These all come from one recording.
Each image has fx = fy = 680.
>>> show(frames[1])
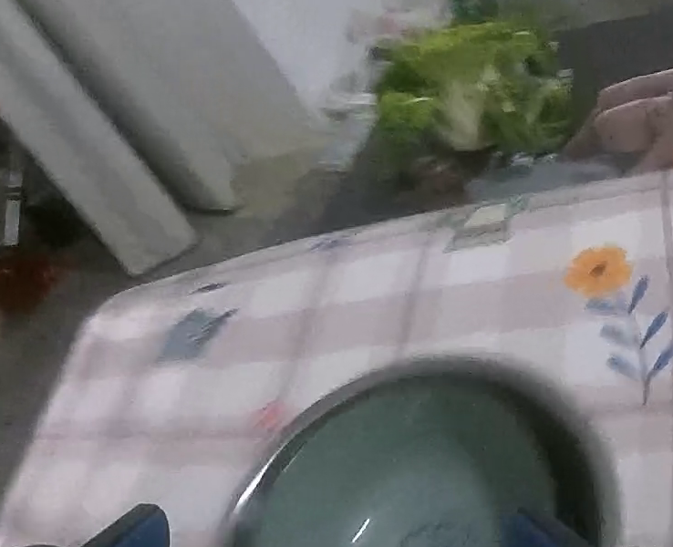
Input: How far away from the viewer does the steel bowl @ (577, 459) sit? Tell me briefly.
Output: Maybe 0.22 meters.
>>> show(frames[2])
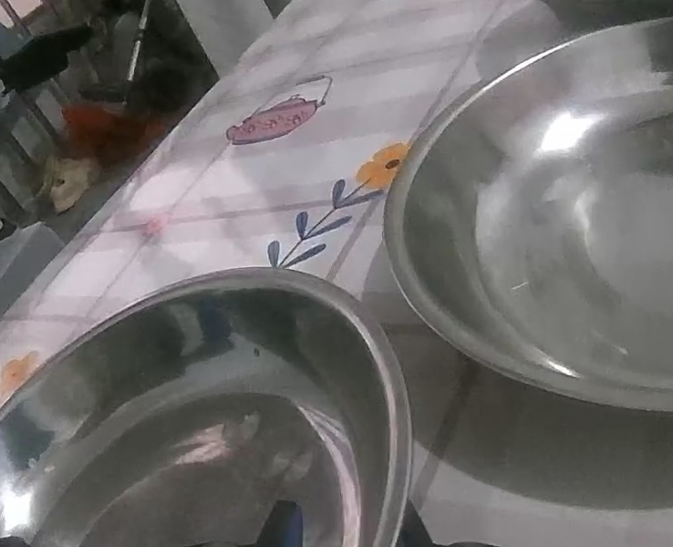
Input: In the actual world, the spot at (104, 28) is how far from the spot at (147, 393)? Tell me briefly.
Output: That's roughly 2.24 meters.
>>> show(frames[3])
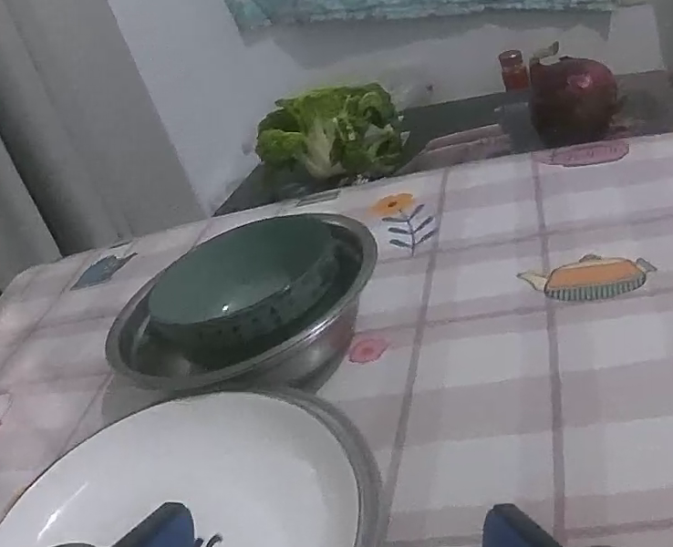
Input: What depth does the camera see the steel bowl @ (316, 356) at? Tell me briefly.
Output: About 0.36 meters.
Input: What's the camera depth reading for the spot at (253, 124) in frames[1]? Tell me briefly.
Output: That's 1.80 meters.
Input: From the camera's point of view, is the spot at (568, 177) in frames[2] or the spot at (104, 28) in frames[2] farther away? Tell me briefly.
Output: Farther: the spot at (104, 28) in frames[2]
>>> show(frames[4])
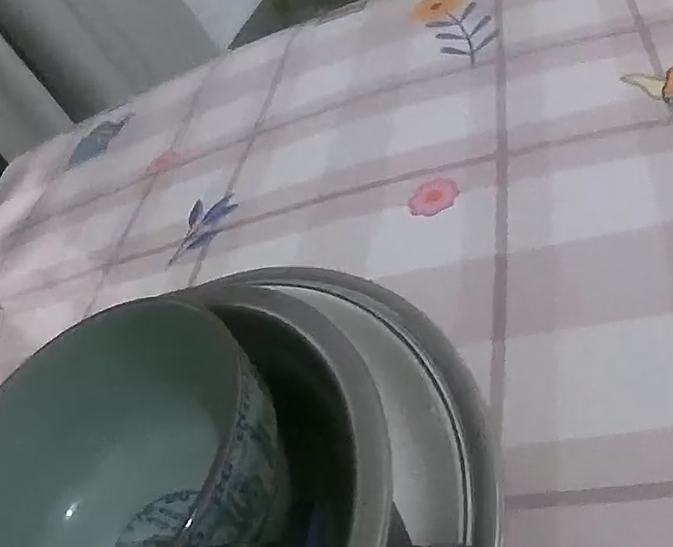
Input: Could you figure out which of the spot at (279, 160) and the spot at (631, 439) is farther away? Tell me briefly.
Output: The spot at (279, 160) is further away.
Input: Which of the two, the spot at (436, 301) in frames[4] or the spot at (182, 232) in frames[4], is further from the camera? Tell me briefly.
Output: My answer is the spot at (182, 232) in frames[4].
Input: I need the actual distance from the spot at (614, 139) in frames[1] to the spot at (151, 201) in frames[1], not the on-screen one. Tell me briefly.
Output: Best guess: 1.34 meters.
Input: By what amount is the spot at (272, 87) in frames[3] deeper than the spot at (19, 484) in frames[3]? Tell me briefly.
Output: Around 1.92 meters deeper.
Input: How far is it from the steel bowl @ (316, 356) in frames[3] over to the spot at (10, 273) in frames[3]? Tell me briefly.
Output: It's about 1.61 meters.
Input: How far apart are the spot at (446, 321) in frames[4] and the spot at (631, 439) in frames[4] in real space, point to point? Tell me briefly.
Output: Looks like 0.08 meters.
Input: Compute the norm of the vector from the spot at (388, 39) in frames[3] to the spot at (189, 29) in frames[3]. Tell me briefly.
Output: About 0.63 meters, straight-line.
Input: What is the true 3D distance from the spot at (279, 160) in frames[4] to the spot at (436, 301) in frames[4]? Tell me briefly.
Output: Estimated: 0.15 meters.
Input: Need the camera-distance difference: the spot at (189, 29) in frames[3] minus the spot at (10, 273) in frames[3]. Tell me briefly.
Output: The spot at (189, 29) in frames[3] is farther by 0.29 meters.
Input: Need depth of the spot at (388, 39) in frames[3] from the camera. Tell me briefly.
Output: Around 2.12 meters.
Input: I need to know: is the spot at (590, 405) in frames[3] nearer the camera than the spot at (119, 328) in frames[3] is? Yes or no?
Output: yes
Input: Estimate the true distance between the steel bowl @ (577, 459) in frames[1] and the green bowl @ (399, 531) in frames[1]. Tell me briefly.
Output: 0.08 meters or so.
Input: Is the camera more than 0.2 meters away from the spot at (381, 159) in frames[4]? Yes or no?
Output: yes
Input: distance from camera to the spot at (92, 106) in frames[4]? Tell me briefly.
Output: That's 1.67 meters.
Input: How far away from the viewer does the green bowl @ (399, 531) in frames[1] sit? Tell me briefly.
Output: Roughly 0.26 meters from the viewpoint.
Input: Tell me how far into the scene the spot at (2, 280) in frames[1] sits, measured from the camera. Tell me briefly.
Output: Close to 2.07 meters.
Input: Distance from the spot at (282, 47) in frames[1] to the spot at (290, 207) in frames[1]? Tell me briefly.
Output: roughly 0.44 meters
